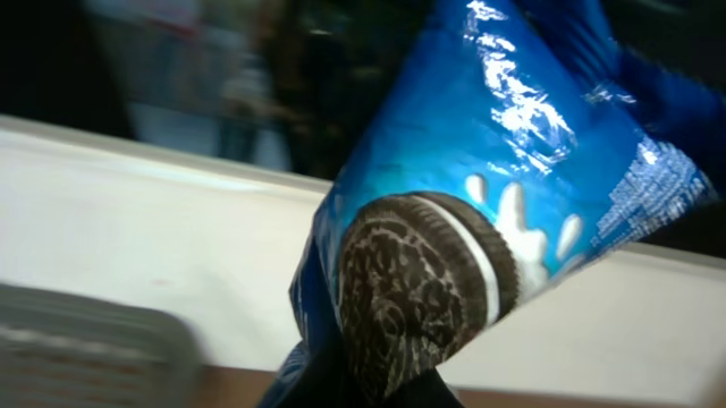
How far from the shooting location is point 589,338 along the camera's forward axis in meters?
0.757

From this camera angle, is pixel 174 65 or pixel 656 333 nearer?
pixel 174 65

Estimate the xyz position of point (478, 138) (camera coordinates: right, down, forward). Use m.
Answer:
(0.028, -0.016, 0.091)

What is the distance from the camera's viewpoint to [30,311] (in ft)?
1.213

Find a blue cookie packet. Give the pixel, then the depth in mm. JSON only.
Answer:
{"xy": [498, 170], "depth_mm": 90}

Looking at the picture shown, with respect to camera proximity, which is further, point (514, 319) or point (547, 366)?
point (547, 366)

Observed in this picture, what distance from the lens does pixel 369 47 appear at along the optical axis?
0.514m

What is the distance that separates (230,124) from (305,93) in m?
0.116

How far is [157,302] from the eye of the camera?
0.604 meters

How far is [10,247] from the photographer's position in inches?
21.25

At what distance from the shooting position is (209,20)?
475 millimetres

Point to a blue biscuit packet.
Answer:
(488, 227)

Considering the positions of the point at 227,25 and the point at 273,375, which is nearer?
the point at 227,25

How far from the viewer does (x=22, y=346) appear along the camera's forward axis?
38.1 cm

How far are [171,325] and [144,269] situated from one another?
251 mm

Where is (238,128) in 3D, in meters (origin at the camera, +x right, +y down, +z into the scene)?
(-0.184, -0.109, 0.532)

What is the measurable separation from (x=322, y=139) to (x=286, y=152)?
58mm

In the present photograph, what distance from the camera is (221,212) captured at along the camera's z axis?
0.559 m

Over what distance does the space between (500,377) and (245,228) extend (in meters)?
0.607
